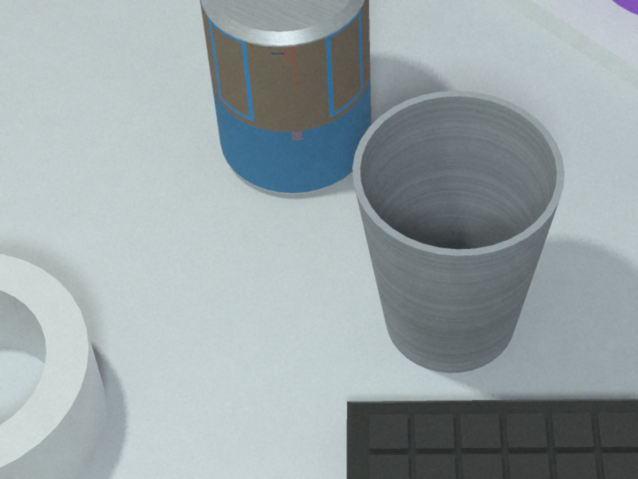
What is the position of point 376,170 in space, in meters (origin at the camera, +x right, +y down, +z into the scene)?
(0.023, -0.028, 0.632)

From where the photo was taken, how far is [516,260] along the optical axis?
0.598 meters

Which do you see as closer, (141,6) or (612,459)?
(612,459)

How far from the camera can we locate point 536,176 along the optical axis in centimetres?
63.0

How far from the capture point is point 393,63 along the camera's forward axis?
783 mm

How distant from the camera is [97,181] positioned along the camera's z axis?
2.445 ft

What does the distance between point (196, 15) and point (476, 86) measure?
15.4 centimetres

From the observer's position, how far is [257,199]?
2.411 feet

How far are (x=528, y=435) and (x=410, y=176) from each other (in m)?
0.120

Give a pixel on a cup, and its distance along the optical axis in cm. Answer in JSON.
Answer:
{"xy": [455, 201], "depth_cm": 67.3}

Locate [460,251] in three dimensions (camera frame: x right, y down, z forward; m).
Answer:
(0.054, 0.004, 0.583)

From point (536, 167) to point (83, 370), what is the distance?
0.202m

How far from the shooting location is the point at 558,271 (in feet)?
2.308

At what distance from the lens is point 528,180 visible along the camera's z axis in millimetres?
638

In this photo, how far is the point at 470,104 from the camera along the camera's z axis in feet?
2.069

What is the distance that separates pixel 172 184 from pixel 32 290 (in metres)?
0.116

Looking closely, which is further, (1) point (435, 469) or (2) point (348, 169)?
(2) point (348, 169)

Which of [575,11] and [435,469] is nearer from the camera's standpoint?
[435,469]
